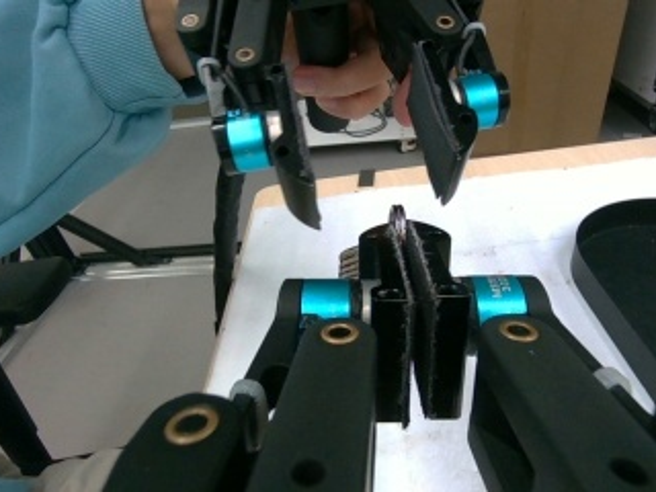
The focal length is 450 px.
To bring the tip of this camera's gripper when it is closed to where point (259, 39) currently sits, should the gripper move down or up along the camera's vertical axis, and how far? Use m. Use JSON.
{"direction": "up", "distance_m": 0.067}

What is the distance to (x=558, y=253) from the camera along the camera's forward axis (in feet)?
1.277

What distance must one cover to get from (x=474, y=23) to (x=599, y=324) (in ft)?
0.889

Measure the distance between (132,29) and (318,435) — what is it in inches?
11.06

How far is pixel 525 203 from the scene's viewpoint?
0.460 meters

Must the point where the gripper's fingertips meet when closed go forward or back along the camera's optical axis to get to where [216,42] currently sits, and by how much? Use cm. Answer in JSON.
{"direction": "forward", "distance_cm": 2.6}

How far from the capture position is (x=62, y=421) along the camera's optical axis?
132.4 centimetres

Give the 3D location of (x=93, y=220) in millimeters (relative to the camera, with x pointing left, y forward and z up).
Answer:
(1173, 2301, 129)

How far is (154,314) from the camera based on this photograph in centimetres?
163.8

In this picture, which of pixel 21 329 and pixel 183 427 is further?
pixel 21 329

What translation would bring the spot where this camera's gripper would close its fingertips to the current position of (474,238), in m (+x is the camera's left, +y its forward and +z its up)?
(-0.128, 0.316, 0.013)

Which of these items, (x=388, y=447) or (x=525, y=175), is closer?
(x=388, y=447)

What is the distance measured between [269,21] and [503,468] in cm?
13.7

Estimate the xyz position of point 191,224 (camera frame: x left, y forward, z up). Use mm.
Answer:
(629, 2112, 100)

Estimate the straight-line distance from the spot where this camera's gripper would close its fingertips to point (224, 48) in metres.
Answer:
0.085

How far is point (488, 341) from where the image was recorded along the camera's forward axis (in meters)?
0.067

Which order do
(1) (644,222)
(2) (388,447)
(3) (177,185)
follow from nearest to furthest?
1. (2) (388,447)
2. (1) (644,222)
3. (3) (177,185)

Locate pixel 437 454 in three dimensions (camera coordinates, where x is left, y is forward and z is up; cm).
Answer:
(-6.6, 26.5, -12.6)

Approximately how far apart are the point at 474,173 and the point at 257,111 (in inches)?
18.82

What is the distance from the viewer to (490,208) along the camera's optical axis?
464 mm

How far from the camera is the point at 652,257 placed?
0.362m

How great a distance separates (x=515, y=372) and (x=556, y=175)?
506 millimetres

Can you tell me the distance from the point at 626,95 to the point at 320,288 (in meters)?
2.475

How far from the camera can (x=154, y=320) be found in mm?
1610

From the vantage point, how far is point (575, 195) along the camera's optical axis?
45.8 centimetres

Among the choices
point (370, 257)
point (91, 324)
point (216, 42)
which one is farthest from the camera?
point (91, 324)

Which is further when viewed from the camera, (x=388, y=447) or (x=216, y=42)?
(x=388, y=447)
